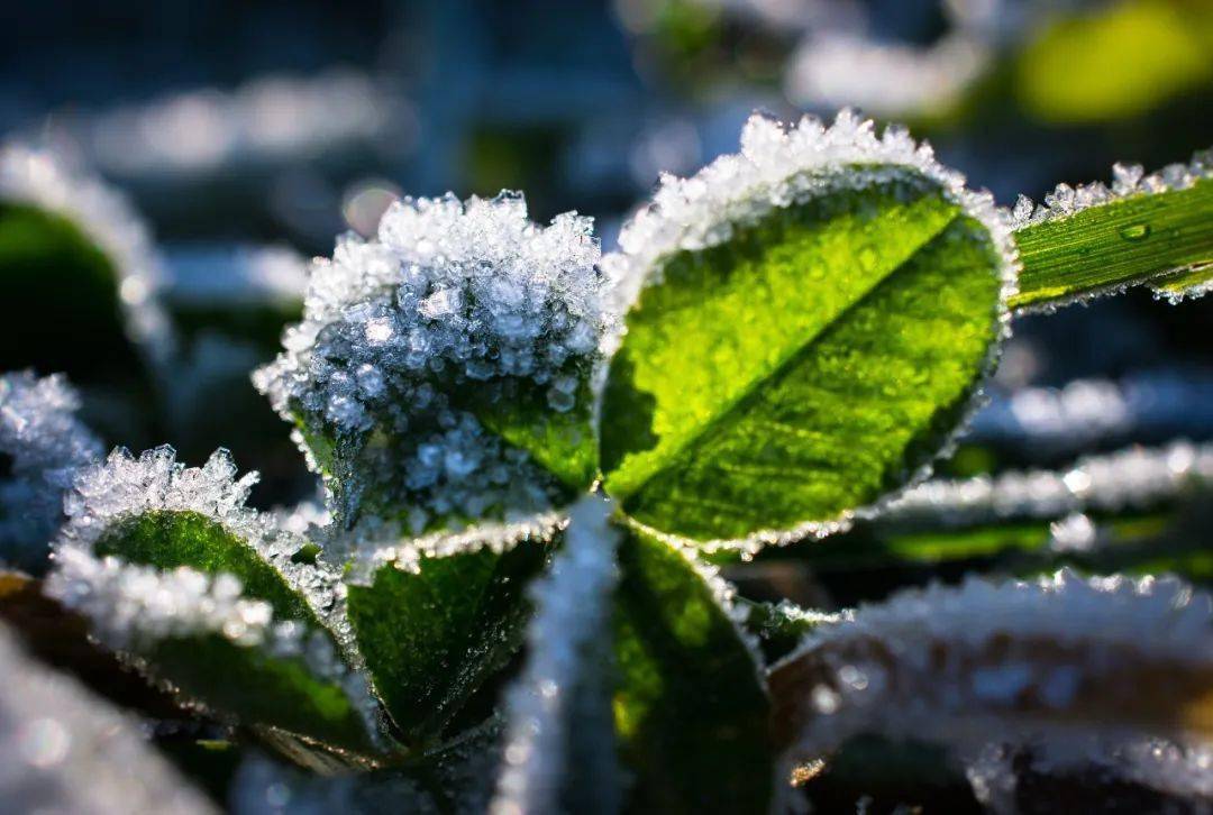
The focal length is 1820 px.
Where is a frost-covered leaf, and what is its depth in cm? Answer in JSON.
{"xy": [799, 330], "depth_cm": 6.9}
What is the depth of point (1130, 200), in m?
0.072
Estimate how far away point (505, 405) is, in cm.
6.9
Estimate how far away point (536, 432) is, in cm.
6.9
